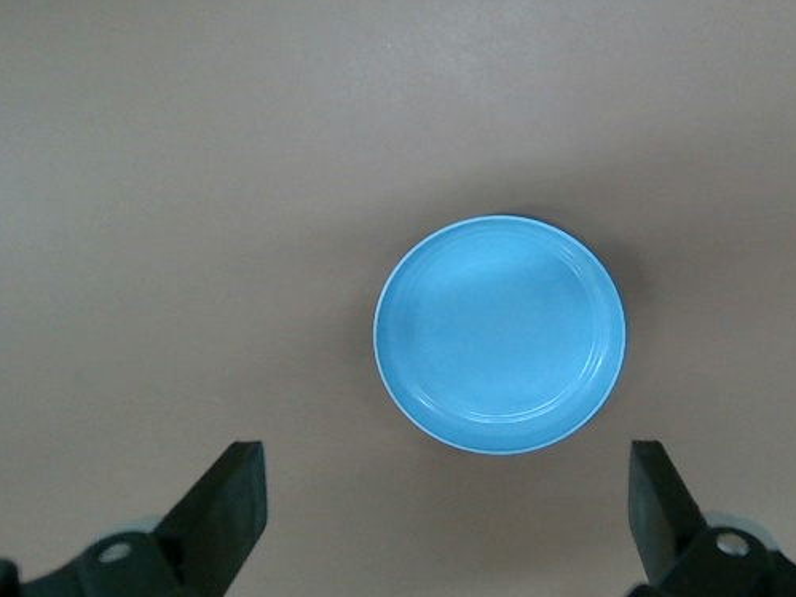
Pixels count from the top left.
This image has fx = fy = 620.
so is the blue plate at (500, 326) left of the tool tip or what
no
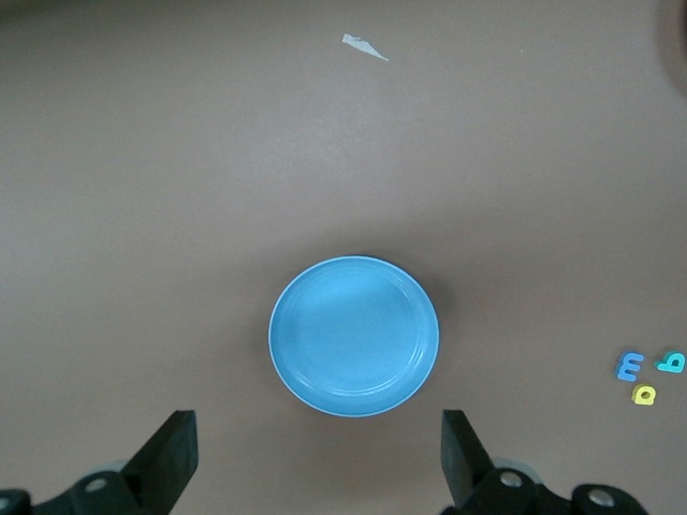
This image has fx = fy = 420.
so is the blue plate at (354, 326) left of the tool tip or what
no
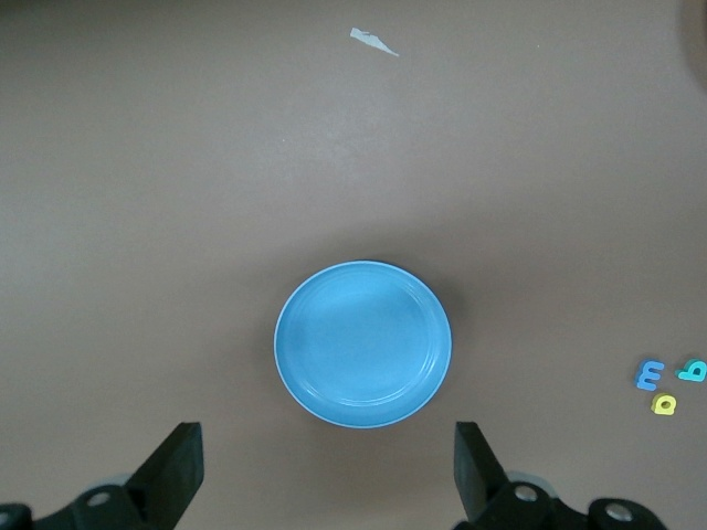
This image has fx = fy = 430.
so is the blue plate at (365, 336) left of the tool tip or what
no
